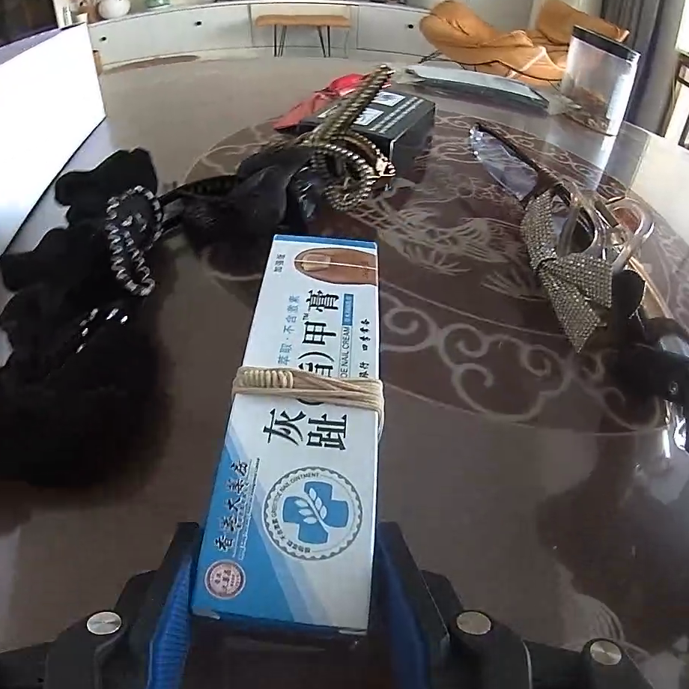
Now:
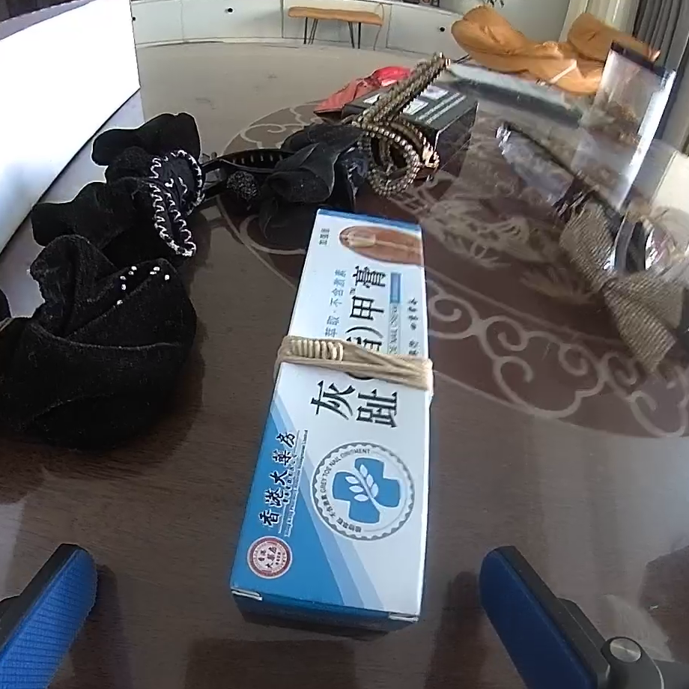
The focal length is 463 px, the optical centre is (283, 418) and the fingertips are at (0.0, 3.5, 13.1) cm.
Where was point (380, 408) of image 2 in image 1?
[329, 432]
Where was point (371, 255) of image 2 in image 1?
[324, 278]
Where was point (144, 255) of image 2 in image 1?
[107, 294]
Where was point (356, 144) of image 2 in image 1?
[310, 163]
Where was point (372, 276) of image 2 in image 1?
[325, 300]
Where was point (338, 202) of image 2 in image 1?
[294, 225]
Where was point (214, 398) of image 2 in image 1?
[181, 427]
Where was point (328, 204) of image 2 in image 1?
[284, 228]
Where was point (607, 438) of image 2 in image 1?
[571, 437]
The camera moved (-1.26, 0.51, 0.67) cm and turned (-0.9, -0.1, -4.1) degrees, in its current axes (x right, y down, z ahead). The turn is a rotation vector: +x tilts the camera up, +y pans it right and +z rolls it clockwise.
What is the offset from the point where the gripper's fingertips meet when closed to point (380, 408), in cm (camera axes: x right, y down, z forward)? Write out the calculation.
In image 1: (329, 432)
Lens distortion: small
Without the rotation = (329, 432) rotated by (0.9, 0.1, 4.1) degrees = (329, 428)
Parallax in x = 329 - 380 = -51 px
Pixels from centre = 329 - 283 = 46 px
Depth = (focal length × move right - pixels from centre × move ahead) / parallax = (463 × (-1.26) - 46 × 0.67) / (-51) = (-583.38 - 30.82) / (-51) = -614.2 / (-51) = 12.0 cm
Right of the camera = (x - centre x) × depth / focal length = (380 - 283) × 12.0 / 463 = 2.5 cm
Down from the camera = (y - centre y) × depth / focal length = (408 - 418) × 12.0 / 463 = -0.3 cm
From the fingertips = (right, down, depth) - fingertips = (2.5, -0.3, 12.0) - (0.0, 3.5, 13.1) = (2.5, -3.8, -1.1) cm
If I closed now, would that point be between the fingertips? no
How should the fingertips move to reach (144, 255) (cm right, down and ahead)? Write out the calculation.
In image 1: (107, 294)
Lens distortion: too large to triangulate
Estimated depth ≈ 14.8 cm
Right of the camera ≈ -4.8 cm
Down from the camera ≈ -5.7 cm
From the fingertips = (right, down, depth) - fingertips = (-4.8, -5.7, 14.8) - (0.0, 3.5, 13.1) = (-4.8, -9.2, 1.7) cm
If I closed now, would that point be between the fingertips? no
